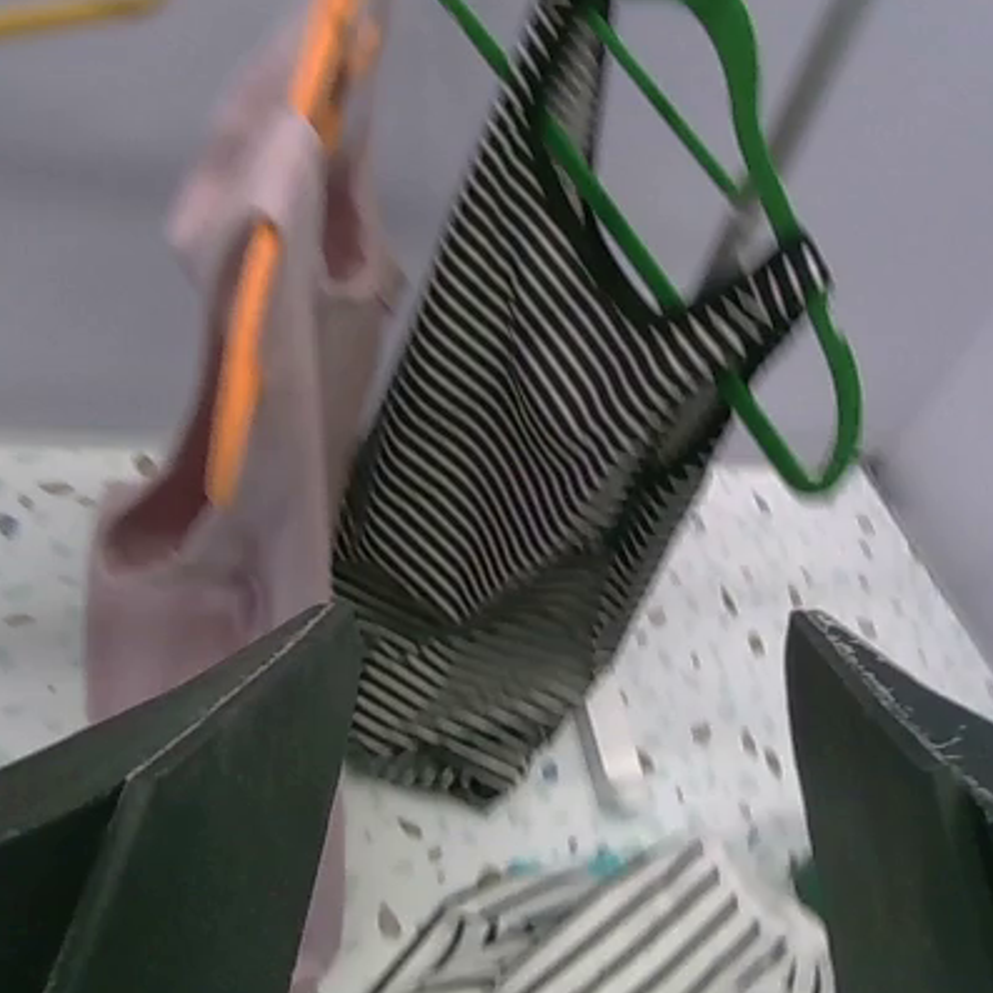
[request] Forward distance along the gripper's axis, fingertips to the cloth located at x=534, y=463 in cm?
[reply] 28.0
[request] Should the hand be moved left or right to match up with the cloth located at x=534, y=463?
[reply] left
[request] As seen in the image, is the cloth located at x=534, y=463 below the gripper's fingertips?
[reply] no
